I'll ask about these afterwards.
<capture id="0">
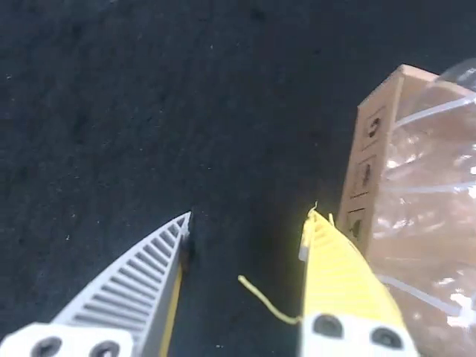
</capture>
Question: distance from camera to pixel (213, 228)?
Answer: approx. 20.7cm

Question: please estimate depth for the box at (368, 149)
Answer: approx. 20.5cm

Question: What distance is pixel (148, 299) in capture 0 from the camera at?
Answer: approx. 9.0cm

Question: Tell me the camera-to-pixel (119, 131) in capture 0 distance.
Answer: approx. 21.5cm

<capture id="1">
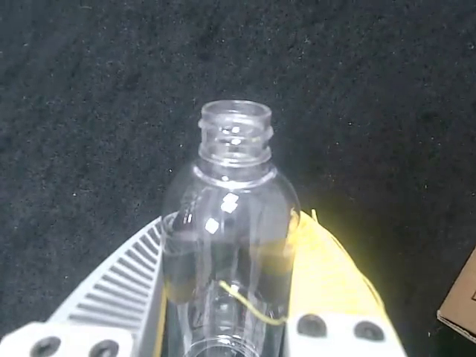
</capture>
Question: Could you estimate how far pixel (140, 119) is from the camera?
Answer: approx. 16.7cm

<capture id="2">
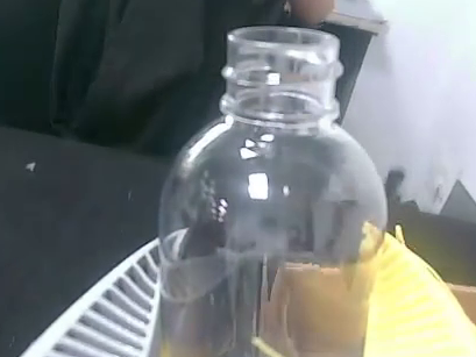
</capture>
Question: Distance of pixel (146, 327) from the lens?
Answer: approx. 9.8cm

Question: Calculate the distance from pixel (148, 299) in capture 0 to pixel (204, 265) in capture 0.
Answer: approx. 11.3cm

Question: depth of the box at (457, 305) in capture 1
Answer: approx. 16.4cm

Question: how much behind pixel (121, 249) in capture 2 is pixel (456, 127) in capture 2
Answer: approx. 109.6cm

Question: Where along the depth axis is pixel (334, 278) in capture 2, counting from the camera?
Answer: approx. 9.3cm

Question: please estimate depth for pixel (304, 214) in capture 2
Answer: approx. 9.1cm

